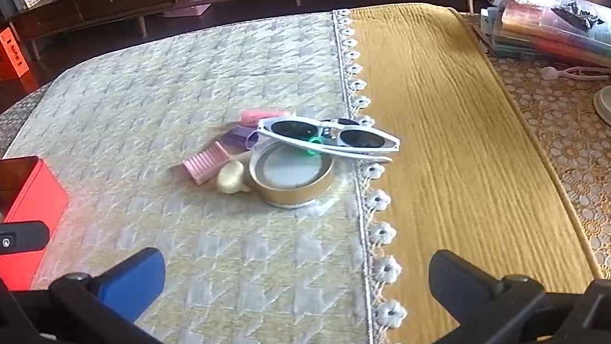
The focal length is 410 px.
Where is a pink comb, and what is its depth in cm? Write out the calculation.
Location: (205, 165)
Edge pixels: (190, 174), (226, 152)
Size in pixels = √((226 − 190)² + (174 − 152)²) = 42 px
Real size ≈ 4.3 cm
Depth = focal length × real size ÷ size in pixels = 410 × 4.3 ÷ 42 = 42.0 cm
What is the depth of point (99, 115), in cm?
52.6
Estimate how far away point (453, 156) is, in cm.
36.2
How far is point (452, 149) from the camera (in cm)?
36.9
